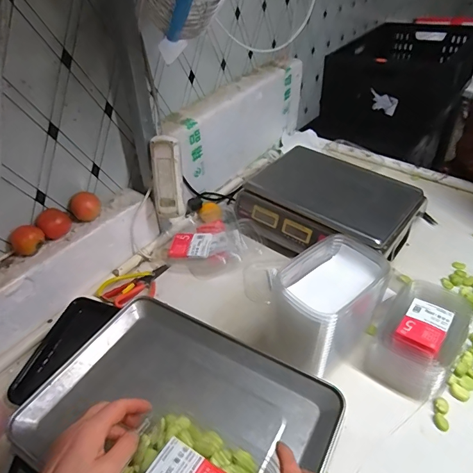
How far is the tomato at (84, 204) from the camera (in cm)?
71.4
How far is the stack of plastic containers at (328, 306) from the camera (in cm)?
60.4
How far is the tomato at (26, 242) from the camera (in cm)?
64.7
